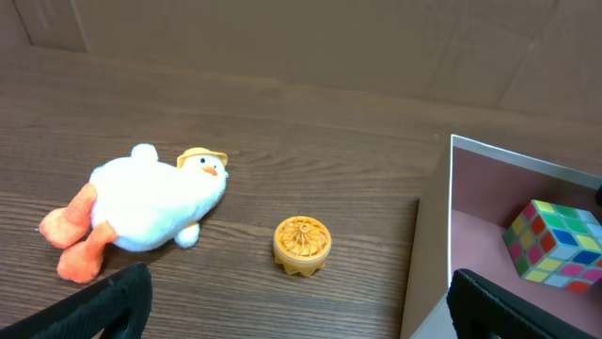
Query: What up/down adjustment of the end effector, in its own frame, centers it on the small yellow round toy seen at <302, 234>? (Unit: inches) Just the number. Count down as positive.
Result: +4.0
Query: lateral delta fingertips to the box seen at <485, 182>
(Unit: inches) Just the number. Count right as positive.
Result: +7.7
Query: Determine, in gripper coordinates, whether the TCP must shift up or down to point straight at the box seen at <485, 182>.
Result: down
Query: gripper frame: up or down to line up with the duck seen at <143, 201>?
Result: down
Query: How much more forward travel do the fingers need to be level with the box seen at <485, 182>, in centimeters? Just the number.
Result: 21.3
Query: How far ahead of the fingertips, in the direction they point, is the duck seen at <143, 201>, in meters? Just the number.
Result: 0.129
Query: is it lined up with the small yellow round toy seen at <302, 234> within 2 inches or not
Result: no
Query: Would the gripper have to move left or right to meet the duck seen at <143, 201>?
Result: left
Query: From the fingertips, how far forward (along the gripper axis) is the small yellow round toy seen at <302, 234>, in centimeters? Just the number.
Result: 15.2
